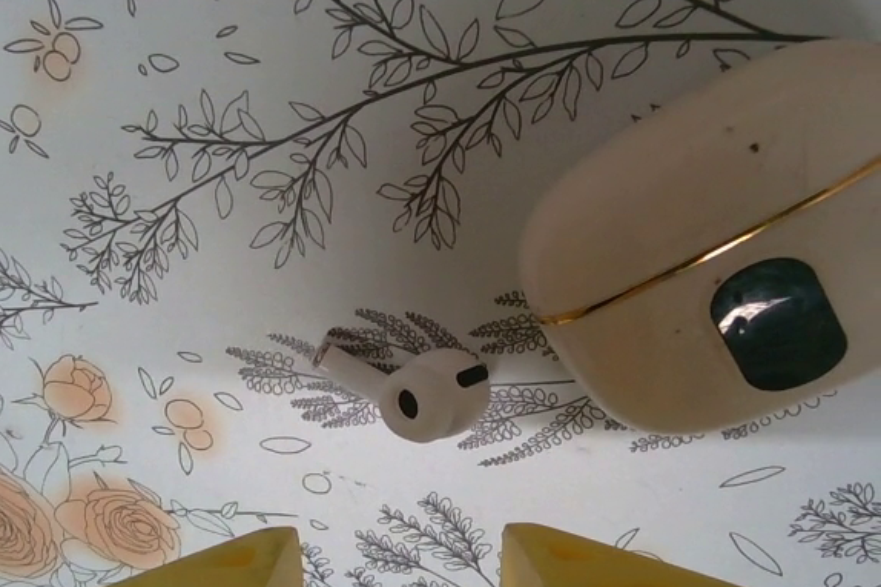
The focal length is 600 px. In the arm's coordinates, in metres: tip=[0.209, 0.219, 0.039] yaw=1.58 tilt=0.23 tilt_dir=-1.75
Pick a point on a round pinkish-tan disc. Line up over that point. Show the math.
Round pinkish-tan disc: at (712, 249)
Where the gripper would land: (432, 446)
Offset right in the image ≈ 0.038 m
Offset up in the image ≈ 0.050 m
Image right, in the arm's axes = (cos(yaw), sin(yaw)) = (cos(1.58), sin(1.58)) = (-0.009, 1.000)
Image up, in the arm's axes = (-sin(yaw), cos(yaw)) = (-1.000, -0.009)
Move = offset right × image right + offset up × image up = 0.038 × (-0.009, 1.000) + 0.050 × (-1.000, -0.009) = (-0.050, 0.038) m
New position = tip + move = (0.209, 0.219) + (-0.050, 0.038) = (0.159, 0.257) m
Distance to move = √((-0.050)² + 0.038²) = 0.063 m
Lined up to begin with (within 0.02 m)? 0.063 ≥ 0.02, so no
